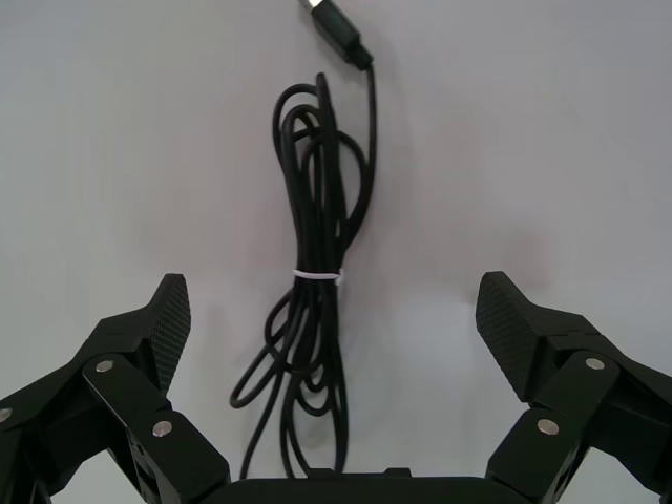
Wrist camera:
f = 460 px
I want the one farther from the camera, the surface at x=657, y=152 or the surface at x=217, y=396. the surface at x=217, y=396
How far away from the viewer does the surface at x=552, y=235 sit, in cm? ~17.5 cm
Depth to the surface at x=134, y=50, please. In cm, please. ~18.5 cm
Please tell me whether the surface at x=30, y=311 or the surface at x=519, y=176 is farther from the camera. the surface at x=30, y=311
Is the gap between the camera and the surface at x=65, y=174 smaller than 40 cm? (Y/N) Y
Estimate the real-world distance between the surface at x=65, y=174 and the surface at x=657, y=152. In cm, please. ~23.4 cm
